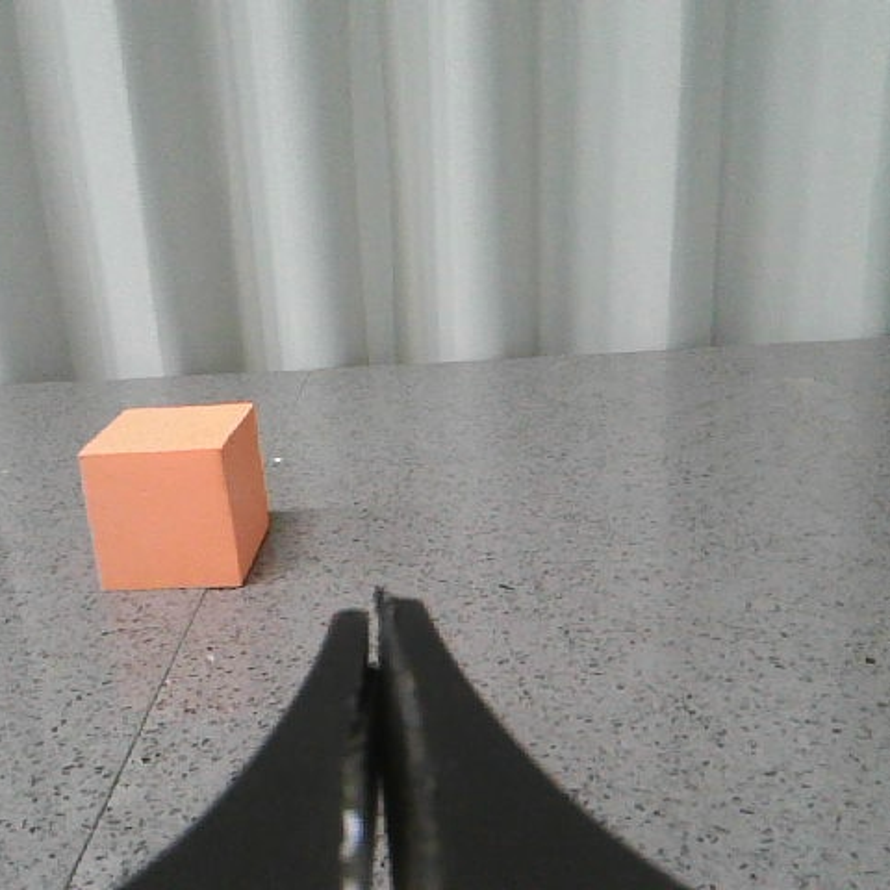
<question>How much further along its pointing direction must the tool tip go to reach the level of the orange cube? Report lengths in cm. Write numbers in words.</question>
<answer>Twenty-four centimetres.</answer>
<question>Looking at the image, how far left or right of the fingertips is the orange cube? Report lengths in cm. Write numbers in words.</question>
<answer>Left: eight centimetres.</answer>
